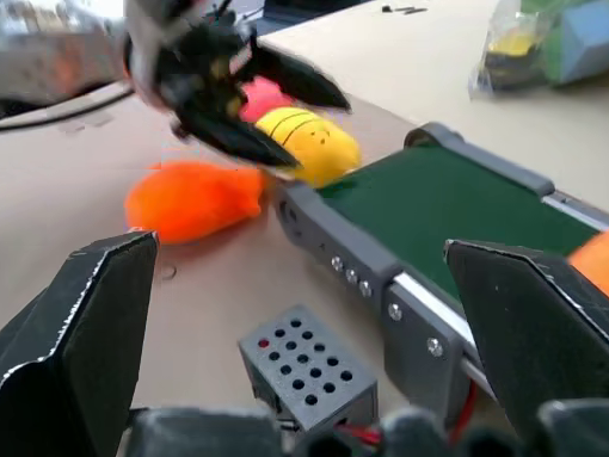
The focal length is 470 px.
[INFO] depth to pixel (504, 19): 17.6 inches
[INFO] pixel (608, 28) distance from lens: 16.7 inches
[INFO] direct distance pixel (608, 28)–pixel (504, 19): 3.3 inches
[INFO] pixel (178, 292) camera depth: 11.9 inches
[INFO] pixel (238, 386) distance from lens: 9.7 inches
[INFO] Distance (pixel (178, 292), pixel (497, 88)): 14.8 inches
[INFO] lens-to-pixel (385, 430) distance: 2.1 inches
